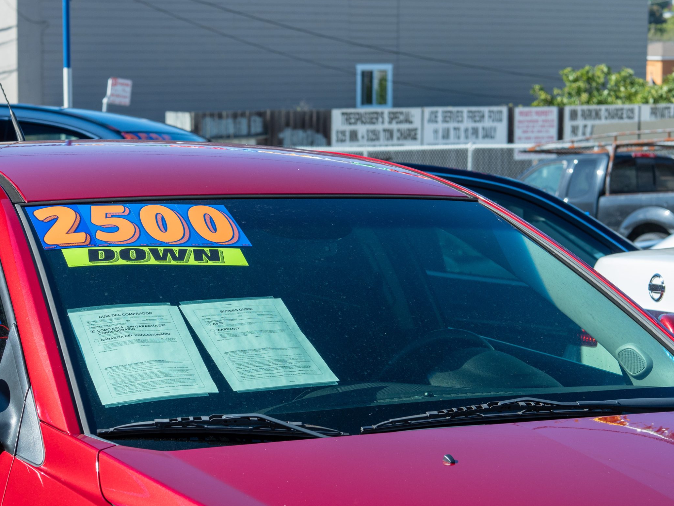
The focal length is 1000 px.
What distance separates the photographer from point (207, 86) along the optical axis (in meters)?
27.9

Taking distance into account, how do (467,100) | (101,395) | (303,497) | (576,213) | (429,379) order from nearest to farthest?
(303,497), (101,395), (429,379), (576,213), (467,100)

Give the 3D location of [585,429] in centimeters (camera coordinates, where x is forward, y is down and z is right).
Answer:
(217, 38, 54)

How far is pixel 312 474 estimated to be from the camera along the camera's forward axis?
6.02ft

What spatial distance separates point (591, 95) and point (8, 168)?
93.5ft

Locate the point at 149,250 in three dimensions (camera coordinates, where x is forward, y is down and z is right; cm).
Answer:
(238, -1, -45)

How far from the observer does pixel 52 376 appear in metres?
2.02

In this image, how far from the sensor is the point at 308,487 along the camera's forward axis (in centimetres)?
178

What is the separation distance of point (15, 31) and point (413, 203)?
23798mm

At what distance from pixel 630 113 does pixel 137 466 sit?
90.9 feet

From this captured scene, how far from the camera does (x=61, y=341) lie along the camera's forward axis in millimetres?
2094

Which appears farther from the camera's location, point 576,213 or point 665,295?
point 576,213

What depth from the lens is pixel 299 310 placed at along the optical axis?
243cm

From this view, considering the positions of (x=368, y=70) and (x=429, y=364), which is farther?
(x=368, y=70)

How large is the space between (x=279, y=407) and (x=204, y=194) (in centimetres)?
67

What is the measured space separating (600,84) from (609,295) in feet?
92.7

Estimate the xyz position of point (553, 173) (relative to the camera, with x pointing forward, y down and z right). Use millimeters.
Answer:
(14612, -1156, 3165)

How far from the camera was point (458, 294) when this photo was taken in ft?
9.69

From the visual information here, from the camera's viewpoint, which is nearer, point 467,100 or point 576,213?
point 576,213

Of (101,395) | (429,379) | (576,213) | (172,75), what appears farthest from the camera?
(172,75)

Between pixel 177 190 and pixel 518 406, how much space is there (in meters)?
1.01

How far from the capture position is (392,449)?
1969 millimetres

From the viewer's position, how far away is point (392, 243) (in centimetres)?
288
